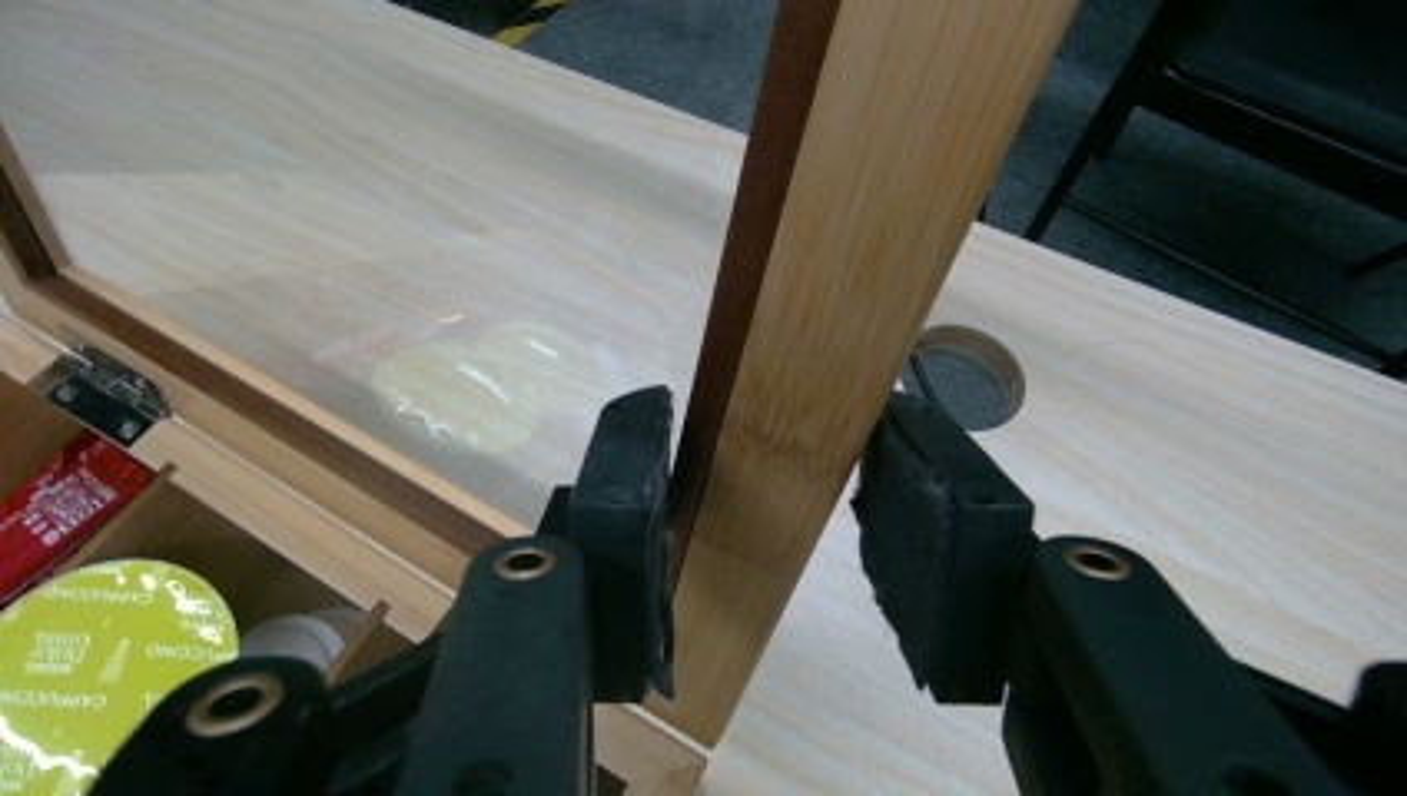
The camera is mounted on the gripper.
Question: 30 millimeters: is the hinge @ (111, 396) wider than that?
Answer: No.

